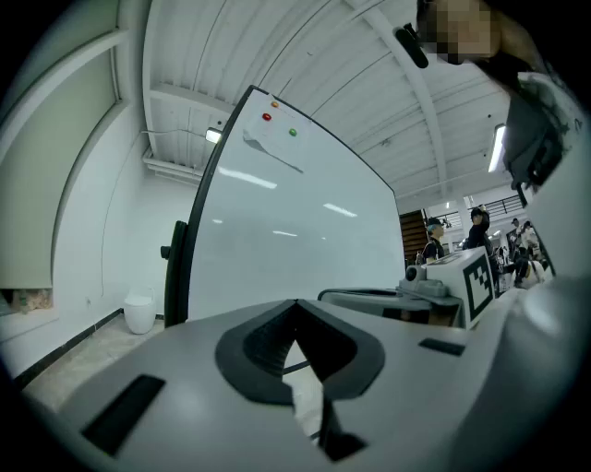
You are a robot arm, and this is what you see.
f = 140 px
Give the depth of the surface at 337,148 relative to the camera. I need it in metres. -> 0.544 metres
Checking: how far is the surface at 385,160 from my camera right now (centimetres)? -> 200.2 centimetres
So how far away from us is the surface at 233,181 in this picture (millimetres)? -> 266 millimetres
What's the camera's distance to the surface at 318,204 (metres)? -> 0.405 metres
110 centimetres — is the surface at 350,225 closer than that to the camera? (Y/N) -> Y
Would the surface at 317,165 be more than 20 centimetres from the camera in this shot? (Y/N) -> Y
